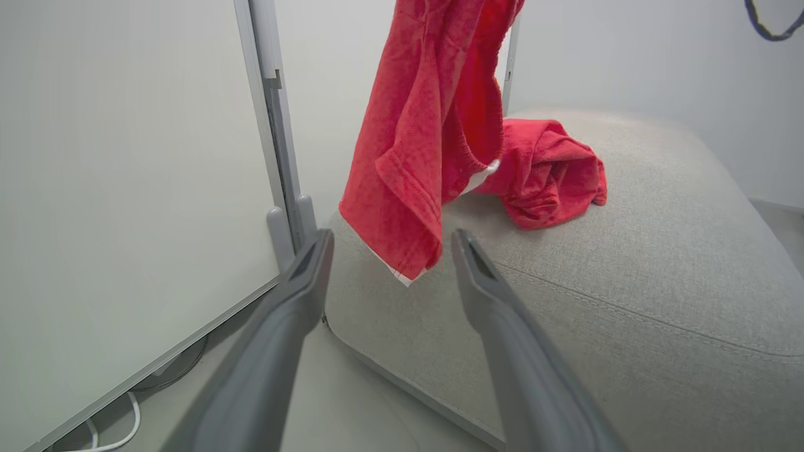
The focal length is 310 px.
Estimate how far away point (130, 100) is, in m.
0.394
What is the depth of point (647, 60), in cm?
94.2
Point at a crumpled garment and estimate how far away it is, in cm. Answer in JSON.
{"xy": [547, 175], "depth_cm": 31.6}
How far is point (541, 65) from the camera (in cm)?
114.9
